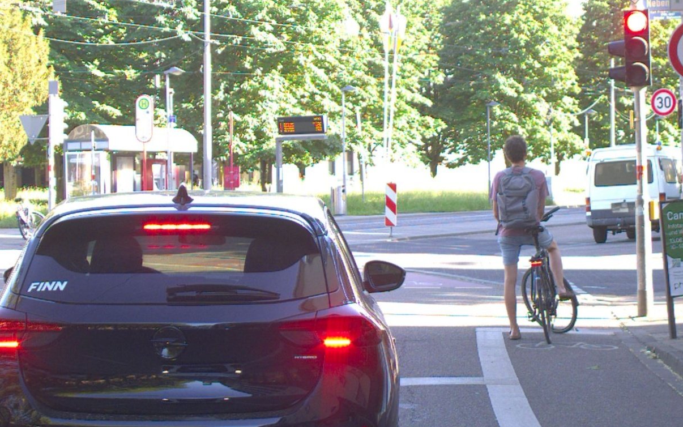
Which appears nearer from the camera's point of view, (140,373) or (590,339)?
(140,373)

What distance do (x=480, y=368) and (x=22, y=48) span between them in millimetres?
49151

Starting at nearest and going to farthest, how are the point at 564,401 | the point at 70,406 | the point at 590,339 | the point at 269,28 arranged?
the point at 70,406
the point at 564,401
the point at 590,339
the point at 269,28

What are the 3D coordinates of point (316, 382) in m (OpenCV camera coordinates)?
(-0.09, 0.59, 6.86)

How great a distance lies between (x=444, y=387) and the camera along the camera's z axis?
1402cm

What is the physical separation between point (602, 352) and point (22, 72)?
47.9 m

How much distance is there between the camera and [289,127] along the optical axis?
76.5 meters

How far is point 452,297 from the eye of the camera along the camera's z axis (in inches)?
939

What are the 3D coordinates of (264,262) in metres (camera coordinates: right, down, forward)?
(-0.29, 0.18, 7.29)

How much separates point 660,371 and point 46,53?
50227mm

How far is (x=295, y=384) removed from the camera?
6.96 m

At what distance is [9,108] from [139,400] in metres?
57.4

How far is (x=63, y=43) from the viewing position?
64460mm

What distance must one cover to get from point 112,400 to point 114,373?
12cm

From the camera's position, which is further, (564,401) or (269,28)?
(269,28)

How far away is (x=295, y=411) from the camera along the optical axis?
6944 millimetres

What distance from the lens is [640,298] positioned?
24.2 m

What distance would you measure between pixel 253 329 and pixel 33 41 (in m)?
57.5

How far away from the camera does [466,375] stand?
48.8ft

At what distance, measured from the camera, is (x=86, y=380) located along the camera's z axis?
701 cm

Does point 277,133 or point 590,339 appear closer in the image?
point 590,339

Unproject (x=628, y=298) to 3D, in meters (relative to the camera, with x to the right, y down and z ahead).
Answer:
(3.55, 1.04, 24.11)

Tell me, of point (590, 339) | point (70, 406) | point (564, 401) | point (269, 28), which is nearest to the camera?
point (70, 406)
